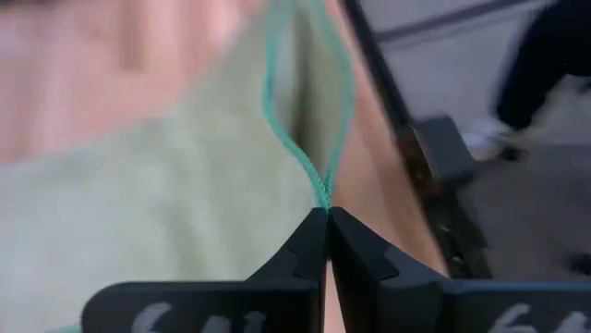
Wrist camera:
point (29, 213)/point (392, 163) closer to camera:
Point (392, 163).
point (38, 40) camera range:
36.2 centimeters.
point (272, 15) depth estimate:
31.0 centimeters.
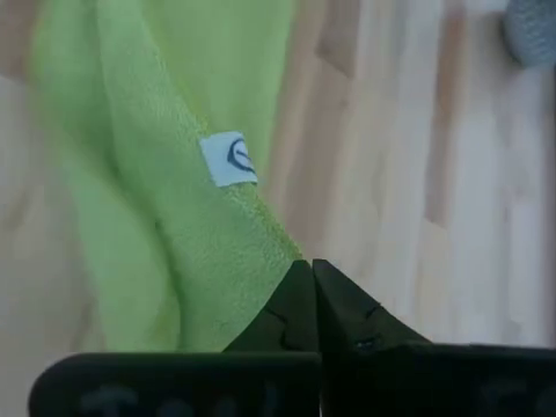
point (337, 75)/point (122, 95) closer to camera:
Point (122, 95).
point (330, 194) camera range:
26.8 centimeters.
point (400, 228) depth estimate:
30.0 centimeters.
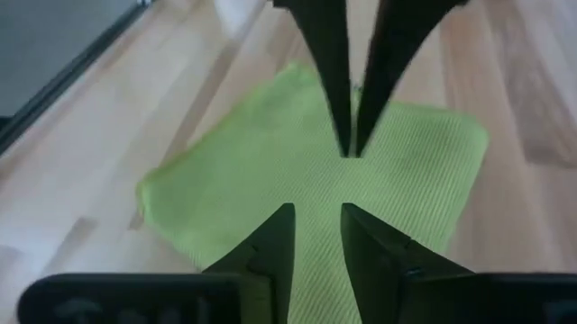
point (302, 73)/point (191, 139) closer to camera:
Point (191, 139).
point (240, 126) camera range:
21.7 centimeters.
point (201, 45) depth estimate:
28.8 centimeters.
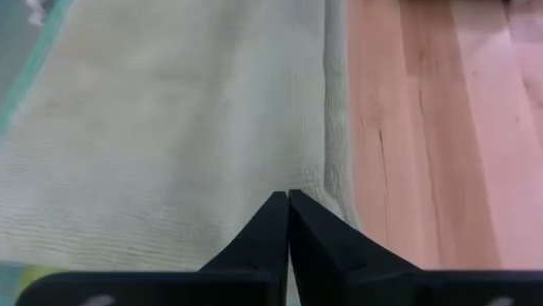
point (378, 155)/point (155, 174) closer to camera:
Point (155, 174).
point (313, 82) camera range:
16.8 centimeters.
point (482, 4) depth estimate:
27.2 centimeters.
